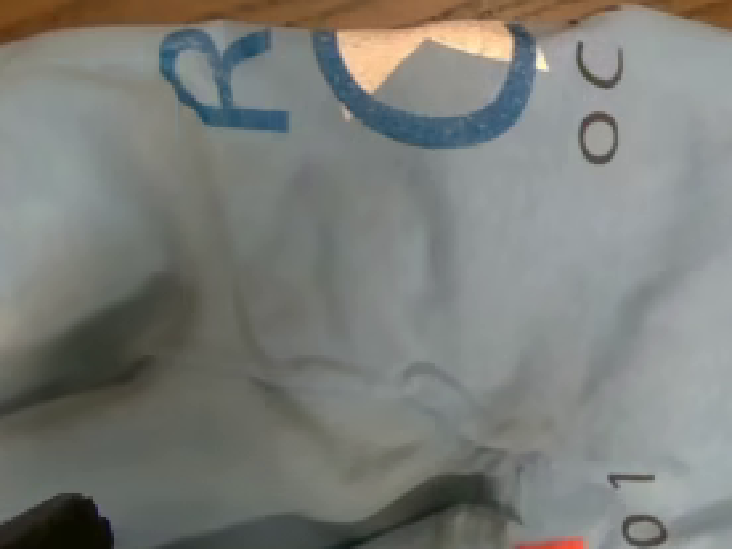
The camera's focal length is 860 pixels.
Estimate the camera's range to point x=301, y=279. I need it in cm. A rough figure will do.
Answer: About 22 centimetres.
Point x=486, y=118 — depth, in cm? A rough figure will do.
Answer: Close to 22 centimetres.
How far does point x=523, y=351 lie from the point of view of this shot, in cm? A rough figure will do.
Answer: 23 centimetres.
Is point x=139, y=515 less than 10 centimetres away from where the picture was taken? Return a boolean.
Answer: False
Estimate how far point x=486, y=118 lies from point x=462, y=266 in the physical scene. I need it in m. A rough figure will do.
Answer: About 0.04 metres apart.
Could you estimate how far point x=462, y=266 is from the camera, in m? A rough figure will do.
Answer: That's 0.22 metres.
